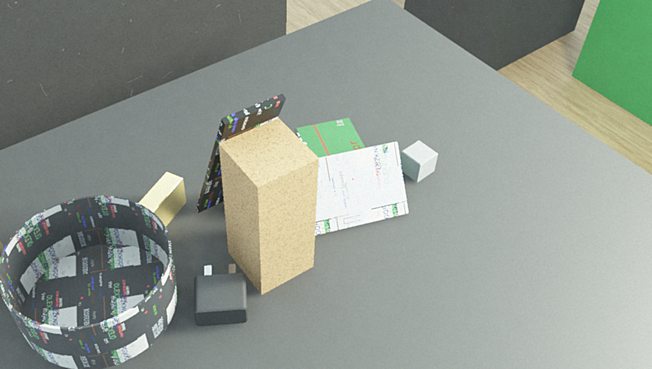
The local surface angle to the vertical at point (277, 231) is 0°.
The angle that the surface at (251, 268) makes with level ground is 90°.
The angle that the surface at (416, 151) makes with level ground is 0°.
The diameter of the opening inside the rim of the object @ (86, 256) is 5 inches.
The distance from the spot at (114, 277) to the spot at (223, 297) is 4 inches.
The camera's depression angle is 46°.
